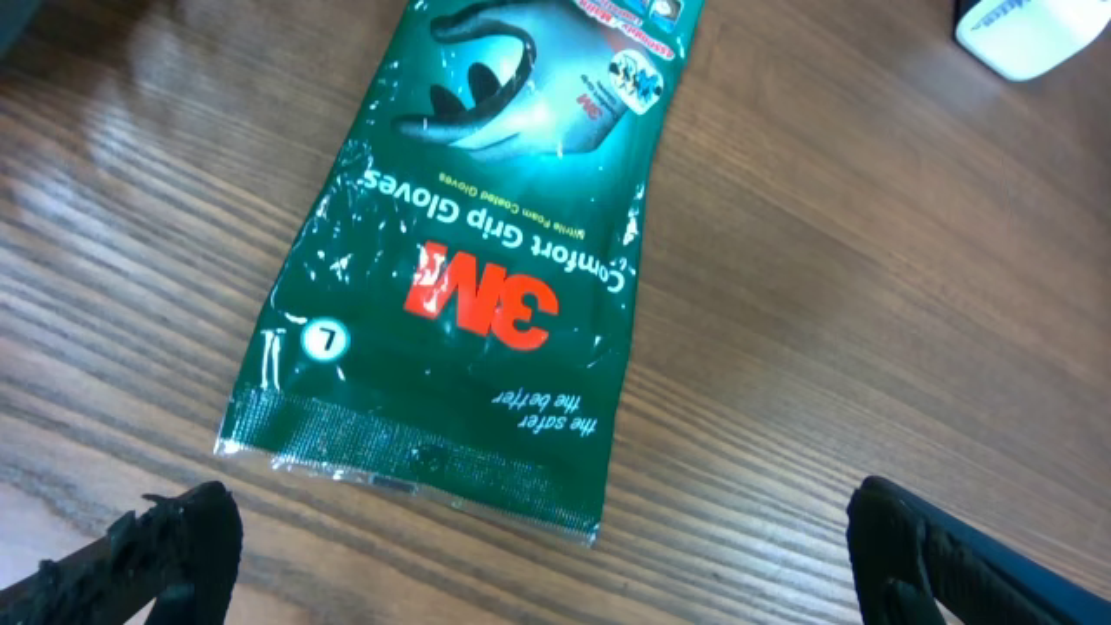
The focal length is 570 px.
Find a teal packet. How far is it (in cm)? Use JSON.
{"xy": [438, 356], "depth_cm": 21.0}
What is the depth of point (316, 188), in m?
0.22
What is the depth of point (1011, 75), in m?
0.44
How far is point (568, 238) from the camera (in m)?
0.24
